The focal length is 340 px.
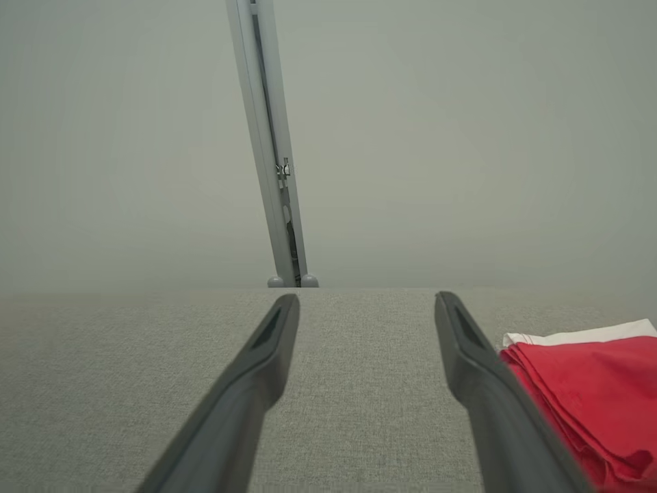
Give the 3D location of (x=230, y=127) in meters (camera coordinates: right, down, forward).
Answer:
(-0.186, -0.227, 0.690)

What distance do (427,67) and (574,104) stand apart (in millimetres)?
261

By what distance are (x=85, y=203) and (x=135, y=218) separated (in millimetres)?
118

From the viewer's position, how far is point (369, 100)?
0.63 metres

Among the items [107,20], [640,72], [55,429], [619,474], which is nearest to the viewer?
[619,474]

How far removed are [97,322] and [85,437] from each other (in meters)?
0.20

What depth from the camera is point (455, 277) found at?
724mm

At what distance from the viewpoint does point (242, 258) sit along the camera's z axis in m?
0.80

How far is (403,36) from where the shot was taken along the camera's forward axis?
576mm

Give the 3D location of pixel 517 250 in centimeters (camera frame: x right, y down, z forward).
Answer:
(39.3, 0.8, 66.9)

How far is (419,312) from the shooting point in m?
0.40

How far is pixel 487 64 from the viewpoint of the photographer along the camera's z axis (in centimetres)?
56.3

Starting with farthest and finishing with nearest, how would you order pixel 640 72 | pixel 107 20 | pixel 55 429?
pixel 107 20, pixel 640 72, pixel 55 429

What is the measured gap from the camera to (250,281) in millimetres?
823

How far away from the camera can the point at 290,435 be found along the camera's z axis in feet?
0.81

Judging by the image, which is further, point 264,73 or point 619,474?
point 264,73

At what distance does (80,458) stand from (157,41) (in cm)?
66.9

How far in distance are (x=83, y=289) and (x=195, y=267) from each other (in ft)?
1.11

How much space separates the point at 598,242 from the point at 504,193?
8.71 inches

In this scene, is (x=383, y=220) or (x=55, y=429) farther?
(x=383, y=220)

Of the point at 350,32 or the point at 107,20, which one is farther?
the point at 107,20

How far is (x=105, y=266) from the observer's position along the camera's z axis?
2.885 feet

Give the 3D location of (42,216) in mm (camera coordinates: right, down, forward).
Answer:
(-669, -70, 848)
